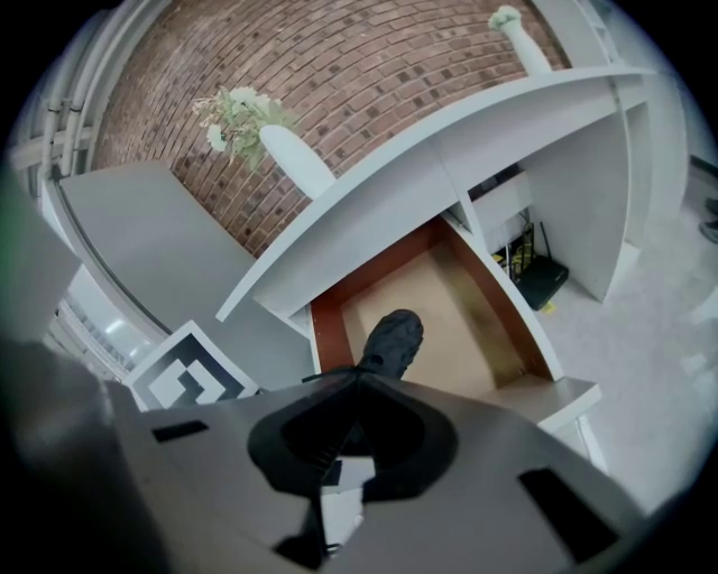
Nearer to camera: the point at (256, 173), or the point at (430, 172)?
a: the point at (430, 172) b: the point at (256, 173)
a
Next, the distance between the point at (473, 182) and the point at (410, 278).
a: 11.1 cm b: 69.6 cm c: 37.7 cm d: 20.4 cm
d
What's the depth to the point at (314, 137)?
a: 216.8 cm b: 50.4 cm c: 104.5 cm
b
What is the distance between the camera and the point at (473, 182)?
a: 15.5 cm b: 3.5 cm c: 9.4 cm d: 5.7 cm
a
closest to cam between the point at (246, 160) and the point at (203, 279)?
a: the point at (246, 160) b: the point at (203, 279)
b
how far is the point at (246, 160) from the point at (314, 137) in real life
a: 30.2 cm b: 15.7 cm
a
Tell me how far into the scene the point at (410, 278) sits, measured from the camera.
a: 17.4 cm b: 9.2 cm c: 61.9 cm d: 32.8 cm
d
